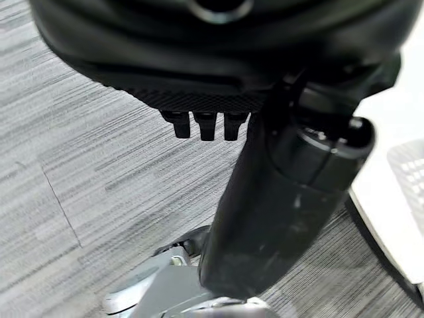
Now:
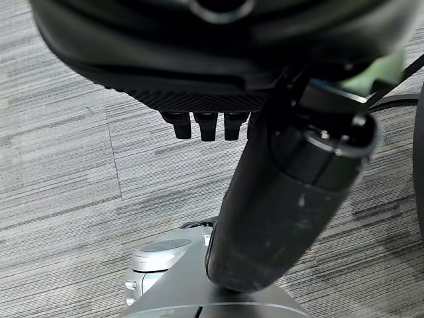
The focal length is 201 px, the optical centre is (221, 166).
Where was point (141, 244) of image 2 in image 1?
[115, 286]
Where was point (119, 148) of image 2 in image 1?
[64, 195]
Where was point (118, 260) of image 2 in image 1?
[95, 311]
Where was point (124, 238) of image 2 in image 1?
[96, 287]
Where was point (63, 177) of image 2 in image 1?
[9, 243]
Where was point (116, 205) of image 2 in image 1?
[77, 255]
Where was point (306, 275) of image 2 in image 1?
hidden
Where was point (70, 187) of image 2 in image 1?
[20, 252]
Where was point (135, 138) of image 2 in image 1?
[79, 180]
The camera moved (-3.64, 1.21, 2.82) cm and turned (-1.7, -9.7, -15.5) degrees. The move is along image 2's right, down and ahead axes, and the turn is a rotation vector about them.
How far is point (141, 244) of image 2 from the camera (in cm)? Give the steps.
Match in image 1: (115, 286)
Lens distortion: small
Corrected for the turn = (115, 286) rotated by (1.7, 9.7, 15.5) degrees = (132, 244)
Parallax in x = 132 - 141 = -9 px, too small to triangulate
Depth by eye ≈ 55.3 cm
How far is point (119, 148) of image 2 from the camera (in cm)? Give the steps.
Match in image 1: (64, 195)
Lens distortion: small
Corrected for the turn = (64, 195) rotated by (1.7, 9.7, 15.5) degrees = (112, 152)
Parallax in x = 112 - 119 = -7 px, too small to triangulate
Depth by eye ≈ 62.0 cm
